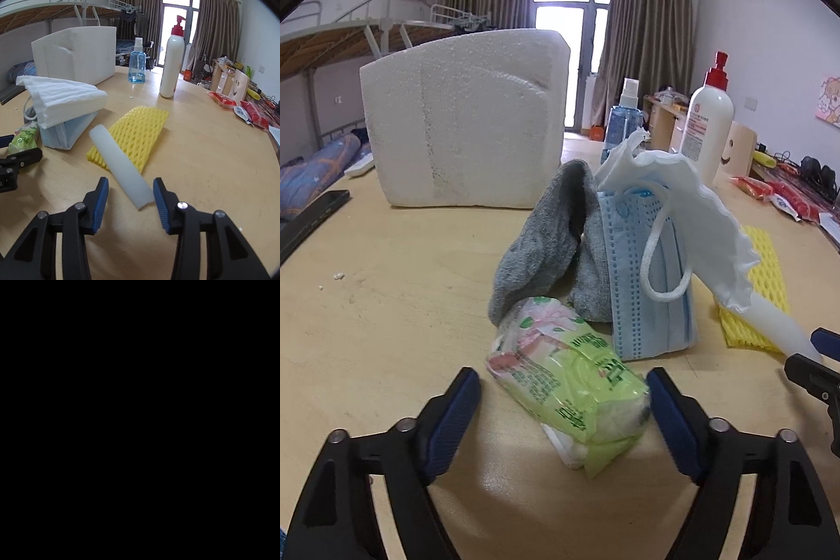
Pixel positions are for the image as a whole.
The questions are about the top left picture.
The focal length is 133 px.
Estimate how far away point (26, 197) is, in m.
0.11
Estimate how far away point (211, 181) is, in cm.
14.1
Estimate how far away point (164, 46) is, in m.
2.69
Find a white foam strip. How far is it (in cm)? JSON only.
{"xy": [120, 166], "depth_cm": 13.0}
